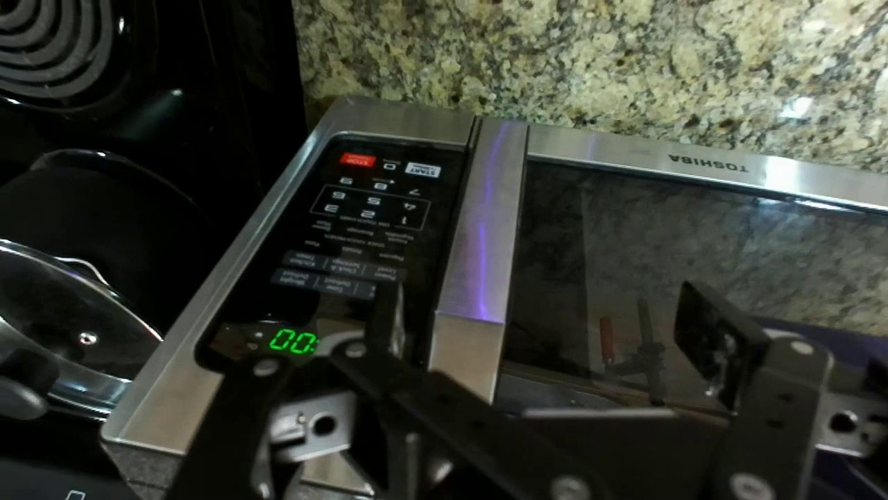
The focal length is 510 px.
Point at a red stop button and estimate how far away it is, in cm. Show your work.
Location: (356, 161)
Opposite edges: (340, 157), (375, 162)
Size in the image = sqrt((375 - 340)^2 + (162 - 157)^2) = 35 px
Real size: about 2.1 cm
Distance from the camera = focal length * real size / size in the image = 510 * 2.1 / 35 = 30.6 cm
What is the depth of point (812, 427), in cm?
8.5
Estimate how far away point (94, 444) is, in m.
0.477
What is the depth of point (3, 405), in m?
0.346
